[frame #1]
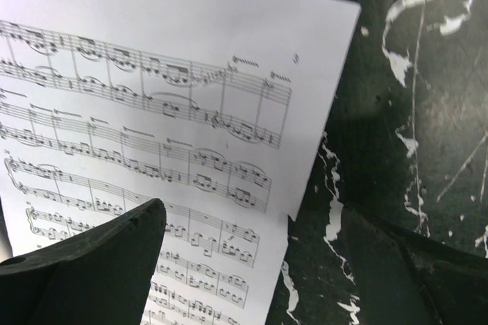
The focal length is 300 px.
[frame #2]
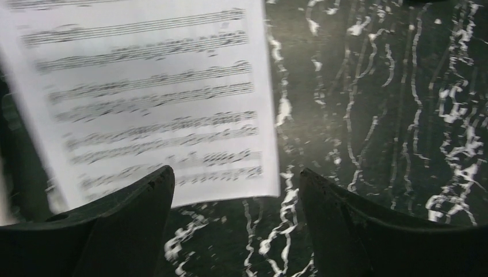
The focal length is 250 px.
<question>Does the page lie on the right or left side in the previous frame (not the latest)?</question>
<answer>Left</answer>
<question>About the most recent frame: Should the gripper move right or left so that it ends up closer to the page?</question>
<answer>Left</answer>
